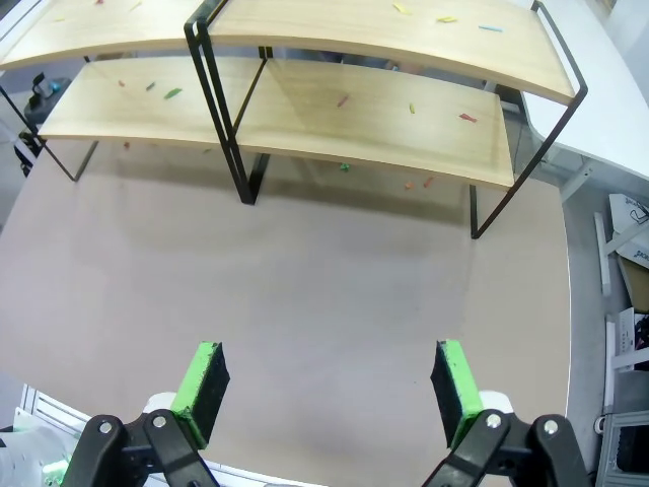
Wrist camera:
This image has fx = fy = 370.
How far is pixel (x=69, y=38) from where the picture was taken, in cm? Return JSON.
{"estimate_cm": 33.8}
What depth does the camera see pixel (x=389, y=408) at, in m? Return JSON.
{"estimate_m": 0.501}
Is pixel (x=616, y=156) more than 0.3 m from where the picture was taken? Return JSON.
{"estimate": true}
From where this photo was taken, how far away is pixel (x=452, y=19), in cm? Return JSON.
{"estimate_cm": 33.3}
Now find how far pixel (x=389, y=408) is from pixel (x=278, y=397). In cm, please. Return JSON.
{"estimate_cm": 16.5}
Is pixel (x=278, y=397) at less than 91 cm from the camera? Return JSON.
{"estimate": true}
